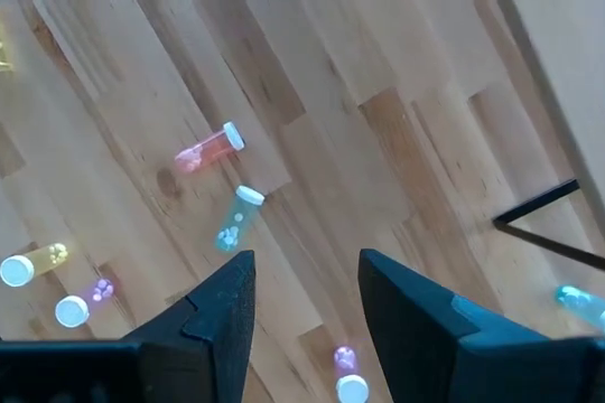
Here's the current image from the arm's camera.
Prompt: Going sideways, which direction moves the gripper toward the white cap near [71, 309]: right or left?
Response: left

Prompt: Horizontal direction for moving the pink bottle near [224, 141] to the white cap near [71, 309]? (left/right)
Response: left

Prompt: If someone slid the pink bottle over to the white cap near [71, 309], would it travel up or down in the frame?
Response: down

